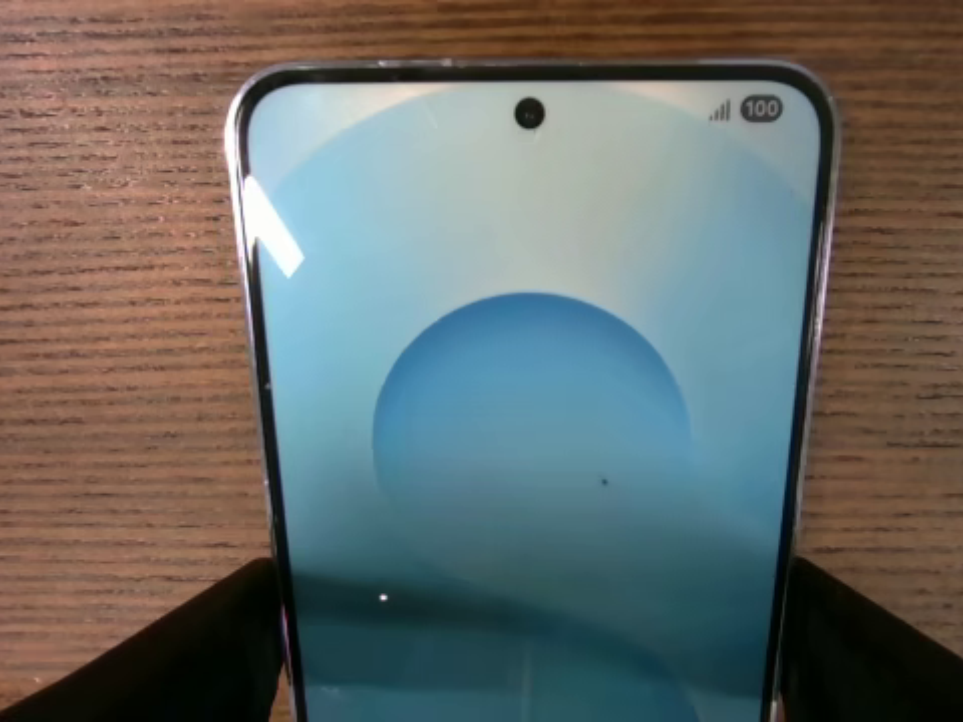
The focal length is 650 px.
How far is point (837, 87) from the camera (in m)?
0.082
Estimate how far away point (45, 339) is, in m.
0.090
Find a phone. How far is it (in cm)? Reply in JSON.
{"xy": [530, 229], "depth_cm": 7.7}
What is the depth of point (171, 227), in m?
0.086
